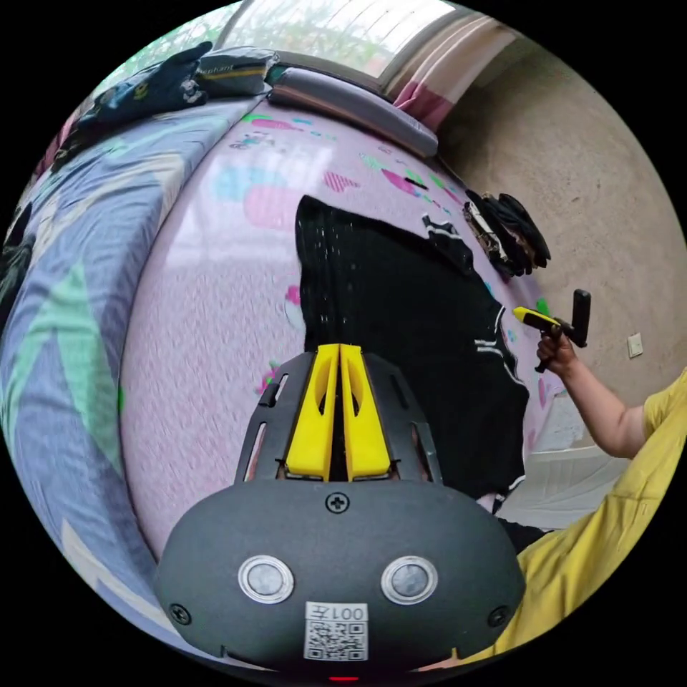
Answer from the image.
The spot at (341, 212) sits 0.287 m from the camera.
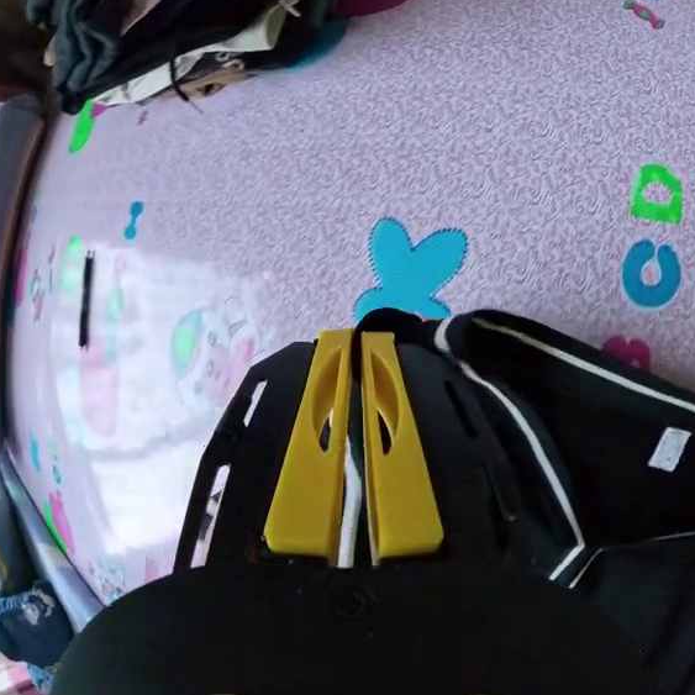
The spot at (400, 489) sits 0.072 m from the camera.
